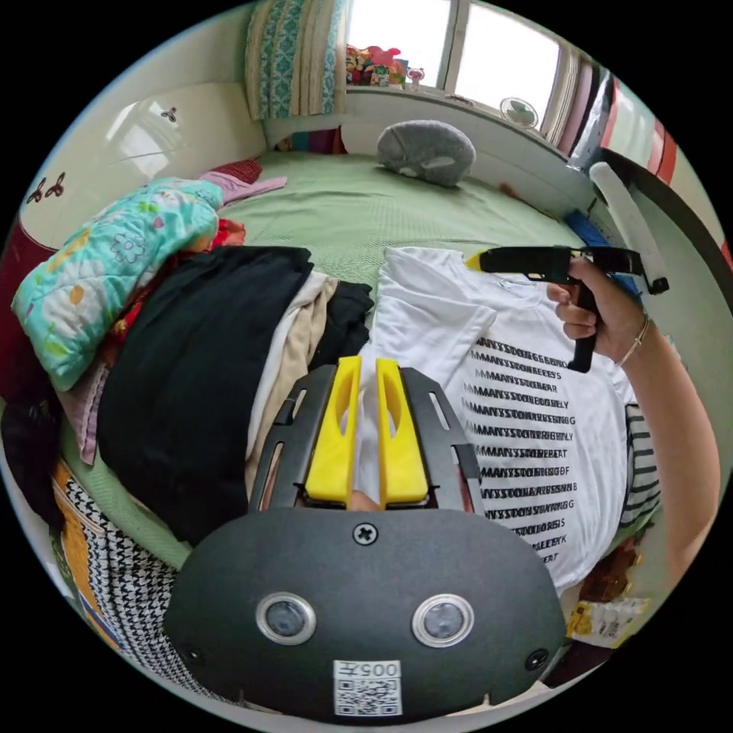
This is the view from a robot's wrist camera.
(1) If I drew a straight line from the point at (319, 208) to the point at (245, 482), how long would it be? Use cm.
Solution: approx 66.1 centimeters
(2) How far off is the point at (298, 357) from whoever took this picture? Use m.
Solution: It's roughly 0.196 meters from the lens.
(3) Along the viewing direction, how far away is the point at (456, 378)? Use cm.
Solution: Close to 28.9 centimeters.
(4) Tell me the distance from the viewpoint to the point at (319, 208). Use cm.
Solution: Approximately 50.0 centimeters.
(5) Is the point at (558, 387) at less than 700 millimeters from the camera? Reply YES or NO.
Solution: YES
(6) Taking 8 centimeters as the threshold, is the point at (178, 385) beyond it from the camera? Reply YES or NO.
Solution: YES
